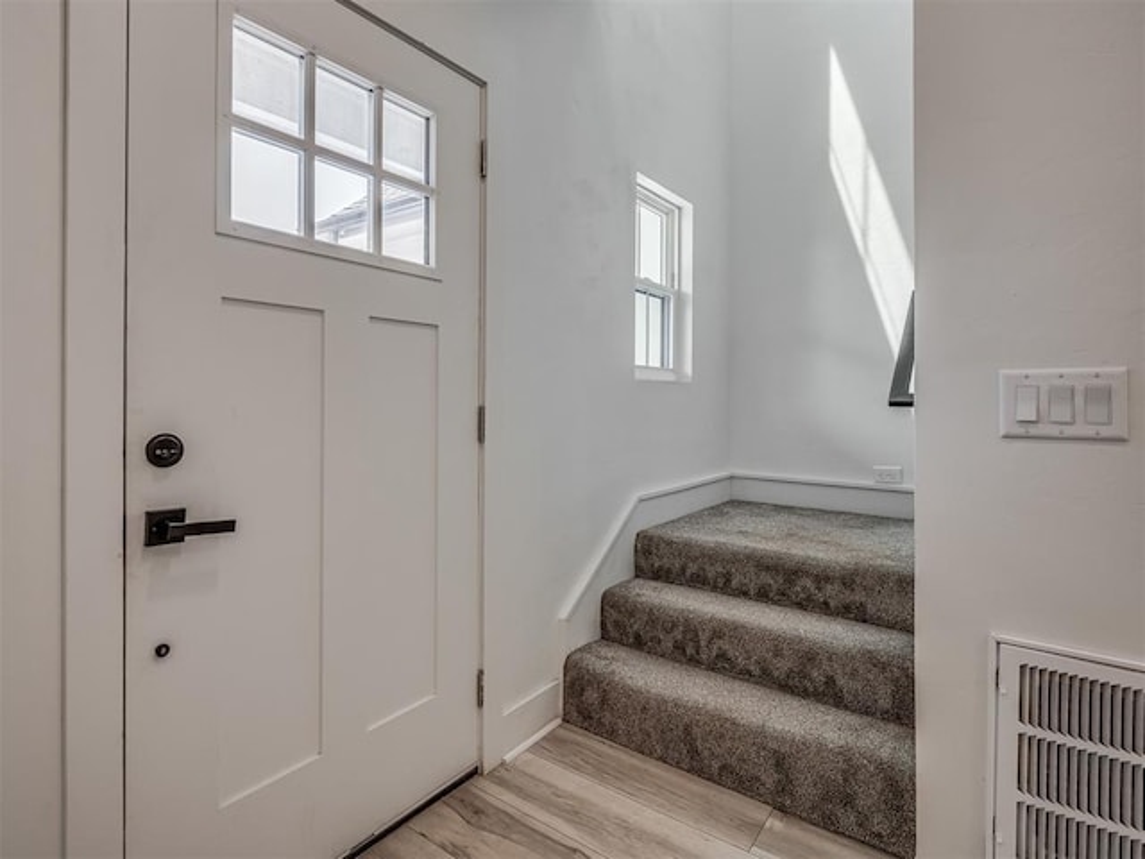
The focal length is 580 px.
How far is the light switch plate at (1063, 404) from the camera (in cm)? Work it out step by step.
Endpoints: (999, 404), (1128, 404)
Real span ≈ 25.9 cm
Apparent span = 1128 - 999 = 129 px
Distance from the camera = focal length × real span / apparent span = 580 × 25.9 / 129 = 116.4 cm
